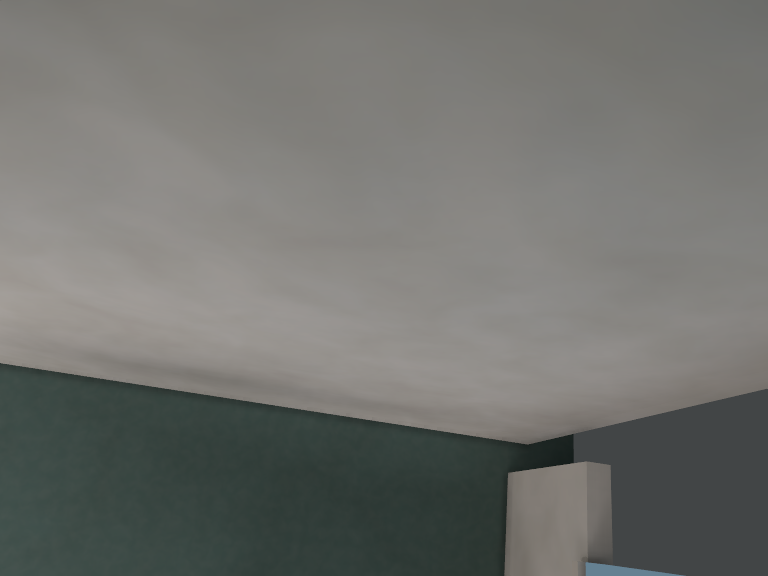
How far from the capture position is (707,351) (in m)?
1.427

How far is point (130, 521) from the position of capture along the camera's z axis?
2.502m

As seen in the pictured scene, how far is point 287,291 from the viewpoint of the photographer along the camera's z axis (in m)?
1.374

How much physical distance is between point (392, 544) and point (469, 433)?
61.8 centimetres

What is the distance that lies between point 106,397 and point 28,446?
13.63 inches

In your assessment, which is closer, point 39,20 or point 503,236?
point 39,20

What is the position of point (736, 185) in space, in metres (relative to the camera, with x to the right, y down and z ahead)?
(0.471, -0.137, 0.804)

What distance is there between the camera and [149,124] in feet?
2.717

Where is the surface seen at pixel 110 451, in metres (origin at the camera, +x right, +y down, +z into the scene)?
(-1.169, 0.699, 2.574)

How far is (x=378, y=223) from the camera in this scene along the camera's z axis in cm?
101.9

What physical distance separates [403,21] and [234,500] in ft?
7.971

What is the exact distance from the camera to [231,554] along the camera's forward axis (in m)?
2.544

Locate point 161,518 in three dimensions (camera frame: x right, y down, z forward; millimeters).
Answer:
(-935, 969, 2531)

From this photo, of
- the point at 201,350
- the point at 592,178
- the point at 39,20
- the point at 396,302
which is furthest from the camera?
the point at 201,350

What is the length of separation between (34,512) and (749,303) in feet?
8.610

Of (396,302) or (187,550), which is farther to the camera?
(187,550)

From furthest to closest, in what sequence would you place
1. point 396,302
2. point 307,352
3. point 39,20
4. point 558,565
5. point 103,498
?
point 103,498 > point 558,565 > point 307,352 > point 396,302 > point 39,20

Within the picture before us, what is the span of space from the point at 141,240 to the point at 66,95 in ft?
1.462

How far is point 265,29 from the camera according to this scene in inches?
25.28

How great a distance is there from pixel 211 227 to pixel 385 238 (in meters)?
0.323

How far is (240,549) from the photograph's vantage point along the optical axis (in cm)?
255.8

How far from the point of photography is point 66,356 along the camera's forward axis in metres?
2.312

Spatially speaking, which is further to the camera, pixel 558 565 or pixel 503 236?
pixel 558 565
